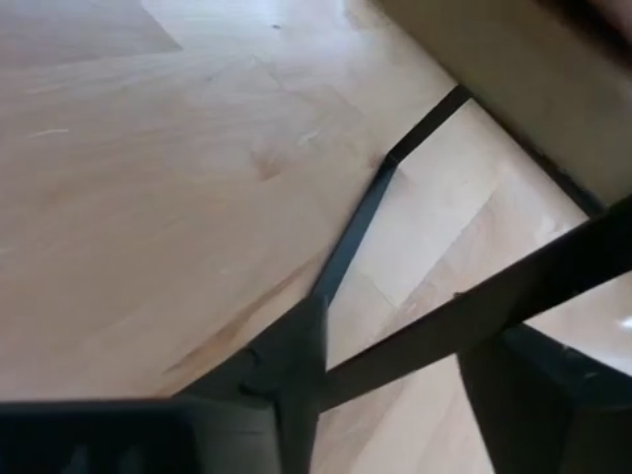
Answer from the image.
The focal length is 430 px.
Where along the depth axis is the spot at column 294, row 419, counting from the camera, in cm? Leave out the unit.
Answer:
7.1
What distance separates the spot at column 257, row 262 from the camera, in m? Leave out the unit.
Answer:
0.198
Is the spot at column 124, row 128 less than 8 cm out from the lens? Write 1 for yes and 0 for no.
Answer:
0
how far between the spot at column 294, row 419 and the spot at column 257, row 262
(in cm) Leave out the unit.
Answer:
13.1
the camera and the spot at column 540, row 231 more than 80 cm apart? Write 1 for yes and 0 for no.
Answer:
0
